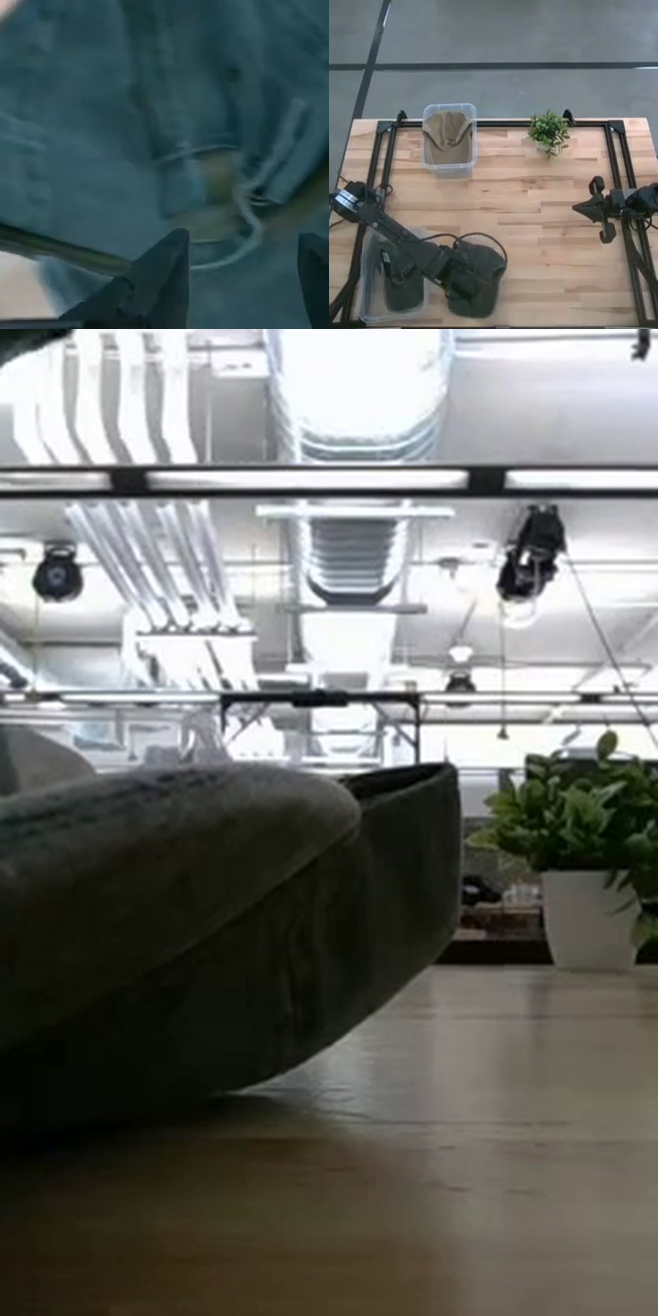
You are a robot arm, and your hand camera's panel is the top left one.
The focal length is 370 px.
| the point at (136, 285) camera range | 2.8 inches. |
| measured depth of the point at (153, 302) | 2.5 inches. |
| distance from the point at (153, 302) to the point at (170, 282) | 0.4 inches. |
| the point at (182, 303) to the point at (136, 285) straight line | 0.9 inches. |
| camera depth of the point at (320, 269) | 3.2 inches. |
